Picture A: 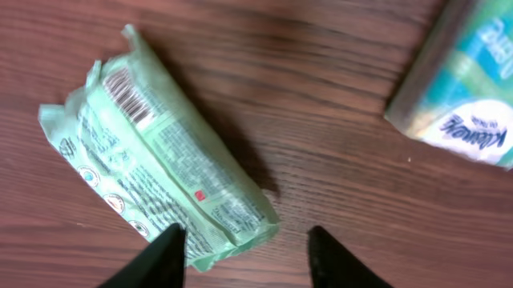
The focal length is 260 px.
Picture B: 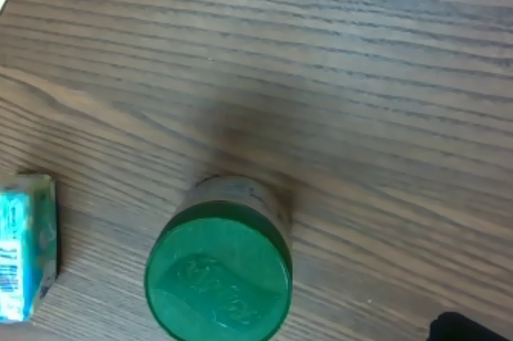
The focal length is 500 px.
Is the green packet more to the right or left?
left
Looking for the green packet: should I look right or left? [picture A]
left
